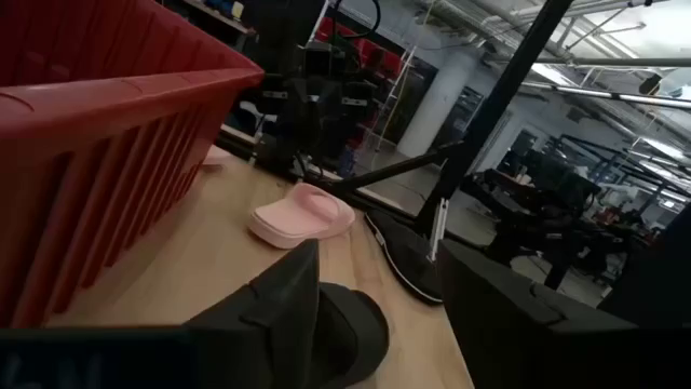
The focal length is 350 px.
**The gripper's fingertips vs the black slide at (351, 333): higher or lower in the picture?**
higher

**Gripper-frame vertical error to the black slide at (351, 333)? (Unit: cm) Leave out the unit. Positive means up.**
-16.8

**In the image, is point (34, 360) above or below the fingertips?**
below

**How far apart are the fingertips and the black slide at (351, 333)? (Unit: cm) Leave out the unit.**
23.1

